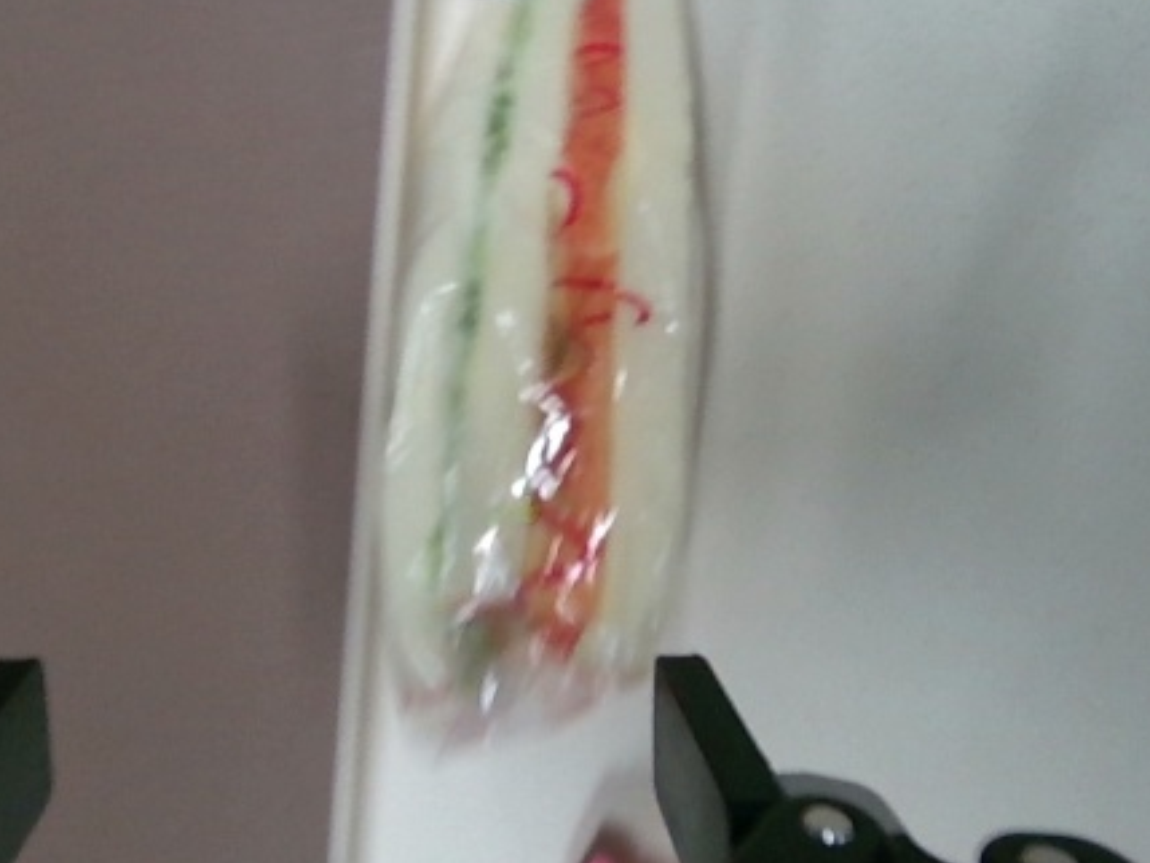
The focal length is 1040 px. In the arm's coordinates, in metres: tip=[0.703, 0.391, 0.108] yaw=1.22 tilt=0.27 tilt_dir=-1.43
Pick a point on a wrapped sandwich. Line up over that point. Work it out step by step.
Wrapped sandwich: at (545, 352)
Spot straight below the gripper: (479, 438)
Error right in the picture ~ 0.015 m
Error up in the picture ~ 0.021 m
Picture right, in the arm's axes = (cos(yaw), sin(yaw)) = (cos(1.22), sin(1.22)) = (0.344, 0.939)
Picture up, in the arm's axes = (-sin(yaw), cos(yaw)) = (-0.939, 0.344)
Move = error right * picture right + error up * picture up = 0.015 * (0.344, 0.939) + 0.021 * (-0.939, 0.344) = (-0.015, 0.021) m
Goal = tip + move = (0.703, 0.391) + (-0.015, 0.021) = (0.688, 0.412) m
Distance to move = sqrt((-0.015)**2 + 0.021**2) = 0.026 m
Already lined up (within 0.02 m)? 0.026 >= 0.02, so no
